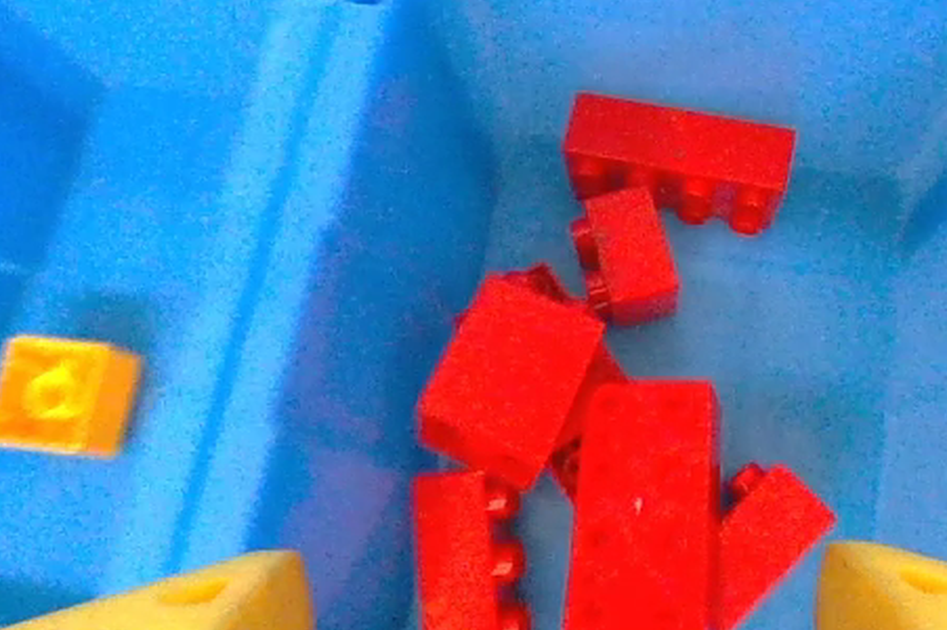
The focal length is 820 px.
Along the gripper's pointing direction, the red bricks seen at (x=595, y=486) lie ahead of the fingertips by 0.084 meters.
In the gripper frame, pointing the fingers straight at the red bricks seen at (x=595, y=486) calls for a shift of 0.009 meters right and 0.055 meters down.
